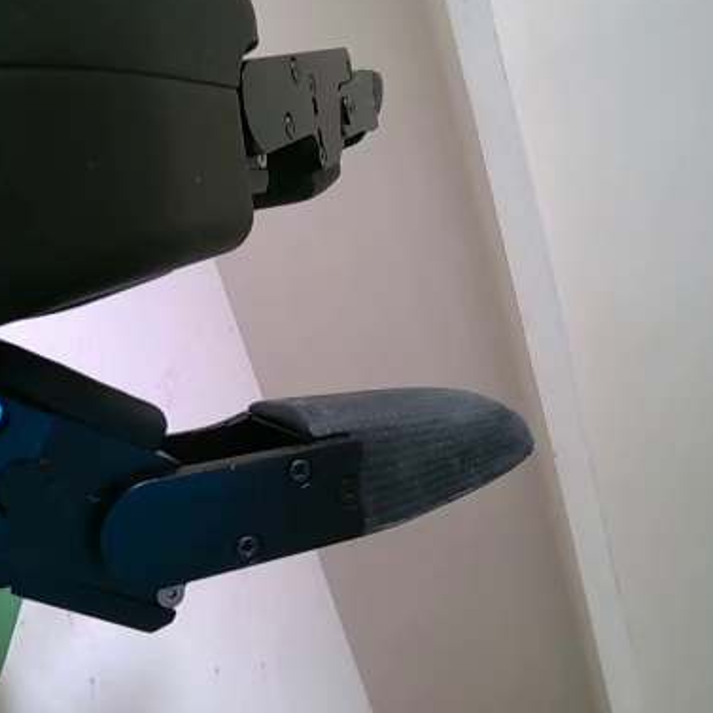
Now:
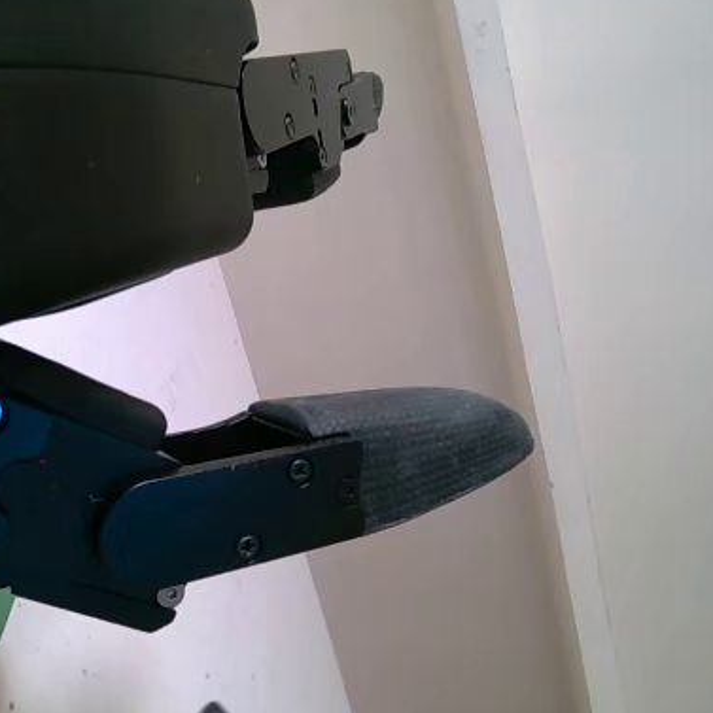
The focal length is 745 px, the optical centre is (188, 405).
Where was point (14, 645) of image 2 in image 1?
[19, 664]
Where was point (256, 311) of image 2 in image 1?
[251, 299]
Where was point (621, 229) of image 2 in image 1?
[616, 200]
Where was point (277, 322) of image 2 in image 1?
[272, 309]
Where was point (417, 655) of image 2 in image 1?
[427, 632]
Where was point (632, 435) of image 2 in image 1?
[635, 407]
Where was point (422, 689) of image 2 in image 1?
[434, 665]
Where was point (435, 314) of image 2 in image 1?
[432, 295]
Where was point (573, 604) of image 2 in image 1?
[581, 576]
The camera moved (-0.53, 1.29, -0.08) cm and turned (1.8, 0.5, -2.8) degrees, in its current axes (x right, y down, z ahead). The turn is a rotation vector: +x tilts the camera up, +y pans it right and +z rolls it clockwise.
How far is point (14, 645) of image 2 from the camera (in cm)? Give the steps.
Same point in image 1: (19, 664)
Lens distortion: small
Corrected for the turn = (19, 664) rotated by (-1.8, -0.5, 2.8) degrees = (-3, 682)
Disparity in y = 682 − 645 = 37 px
Pixels from centre = 682 − 405 = 277 px
Depth = (focal length × move down − pixels from centre × move ahead) / disparity = (745 × 1.29 − 277 × (-0.08)) / 37 = (961.05 − (-22.16)) / 37 = 983.21 / 37 = 26.6 cm
